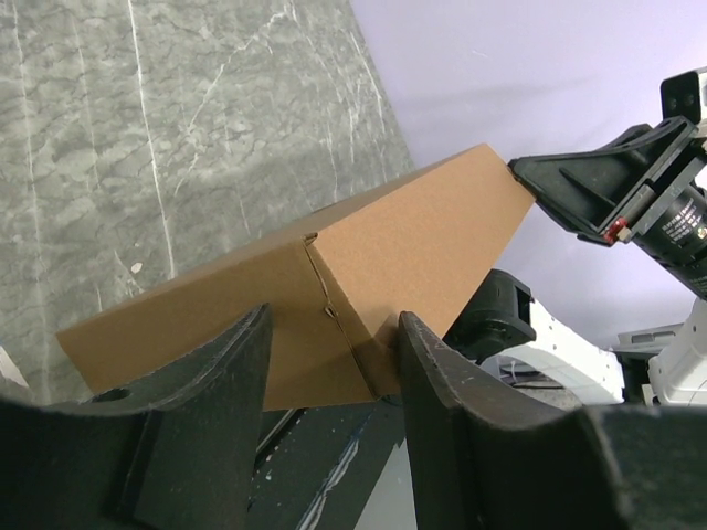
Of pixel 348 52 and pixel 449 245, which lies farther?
pixel 348 52

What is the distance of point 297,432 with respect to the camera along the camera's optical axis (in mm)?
357

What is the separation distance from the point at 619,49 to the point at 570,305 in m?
0.39

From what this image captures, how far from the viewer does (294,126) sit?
454mm

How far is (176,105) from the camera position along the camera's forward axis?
33.3 centimetres

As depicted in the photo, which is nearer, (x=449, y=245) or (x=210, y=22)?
(x=449, y=245)

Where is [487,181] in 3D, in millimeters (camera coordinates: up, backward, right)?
(57, -287, 90)

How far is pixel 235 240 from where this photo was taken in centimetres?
35.2

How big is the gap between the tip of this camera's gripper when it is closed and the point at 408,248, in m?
0.05

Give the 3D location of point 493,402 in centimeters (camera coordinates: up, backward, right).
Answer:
(-2.3, -7.4, 2.4)

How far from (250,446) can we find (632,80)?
67.3 centimetres

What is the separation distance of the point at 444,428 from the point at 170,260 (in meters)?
0.27

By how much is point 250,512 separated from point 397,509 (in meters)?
0.20

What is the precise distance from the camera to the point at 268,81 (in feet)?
1.43

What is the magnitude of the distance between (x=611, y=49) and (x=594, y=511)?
694 mm

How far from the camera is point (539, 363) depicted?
49.1 cm

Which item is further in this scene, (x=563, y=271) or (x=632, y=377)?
(x=563, y=271)

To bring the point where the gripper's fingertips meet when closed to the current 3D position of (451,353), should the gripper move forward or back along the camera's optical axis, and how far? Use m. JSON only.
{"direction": "back", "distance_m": 0.047}

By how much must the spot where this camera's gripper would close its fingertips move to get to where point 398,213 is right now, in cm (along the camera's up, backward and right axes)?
(4.1, -3.4, 2.5)

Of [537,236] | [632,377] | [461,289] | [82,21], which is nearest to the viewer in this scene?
[461,289]

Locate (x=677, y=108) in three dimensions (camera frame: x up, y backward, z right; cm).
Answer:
(12.8, -34.4, 26.2)

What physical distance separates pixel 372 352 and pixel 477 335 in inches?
13.00

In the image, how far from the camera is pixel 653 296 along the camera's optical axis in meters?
0.68

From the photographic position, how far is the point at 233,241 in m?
0.35

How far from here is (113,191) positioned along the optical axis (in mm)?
276

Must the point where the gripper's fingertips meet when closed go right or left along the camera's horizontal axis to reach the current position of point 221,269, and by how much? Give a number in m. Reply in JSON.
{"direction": "left", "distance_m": 0.042}

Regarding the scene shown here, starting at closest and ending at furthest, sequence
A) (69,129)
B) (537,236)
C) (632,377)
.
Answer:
(69,129) < (632,377) < (537,236)
